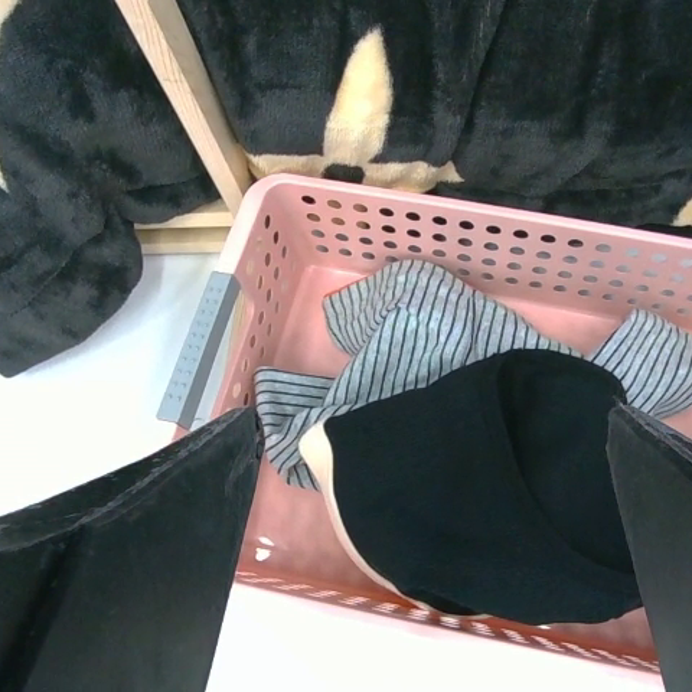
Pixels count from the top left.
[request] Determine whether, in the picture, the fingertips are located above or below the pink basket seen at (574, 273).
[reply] Below
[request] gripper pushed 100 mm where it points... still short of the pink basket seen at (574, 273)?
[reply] Yes
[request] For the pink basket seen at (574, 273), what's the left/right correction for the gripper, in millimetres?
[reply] Right: 79 mm
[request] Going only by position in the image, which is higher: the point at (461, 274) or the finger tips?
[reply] The point at (461, 274)
